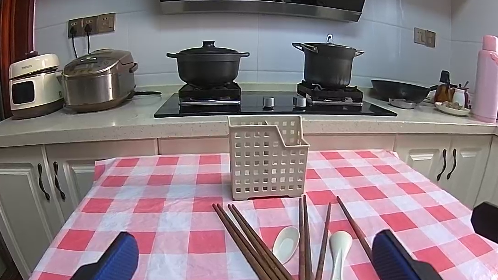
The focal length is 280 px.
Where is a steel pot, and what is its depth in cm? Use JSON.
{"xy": [206, 65], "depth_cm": 90.4}
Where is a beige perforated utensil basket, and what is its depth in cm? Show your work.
Position in the image: (268, 148)
Edges: (268, 116), (270, 196)
Size in pixels = √((270 − 268)² + (196 − 116)²) = 80 px
Physical size ≈ 16.0 cm
Distance = focal length × physical size ÷ size in pixels = 280 × 16.0 ÷ 80 = 56.0 cm
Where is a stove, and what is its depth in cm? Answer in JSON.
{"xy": [227, 100], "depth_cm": 95.4}
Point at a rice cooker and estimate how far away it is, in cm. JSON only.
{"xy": [35, 89], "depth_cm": 81.8}
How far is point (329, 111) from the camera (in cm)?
88.8
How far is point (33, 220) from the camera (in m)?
0.775
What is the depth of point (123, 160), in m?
0.724
